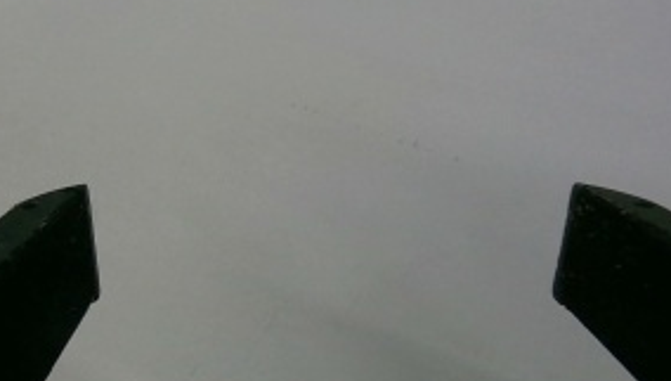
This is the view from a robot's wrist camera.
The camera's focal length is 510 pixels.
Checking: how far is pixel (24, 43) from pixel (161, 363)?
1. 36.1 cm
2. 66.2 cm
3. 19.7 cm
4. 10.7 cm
3. 19.7 cm

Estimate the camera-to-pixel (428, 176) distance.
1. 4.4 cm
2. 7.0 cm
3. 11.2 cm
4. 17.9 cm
4. 17.9 cm

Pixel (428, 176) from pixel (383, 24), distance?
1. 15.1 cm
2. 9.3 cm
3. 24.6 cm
2. 9.3 cm

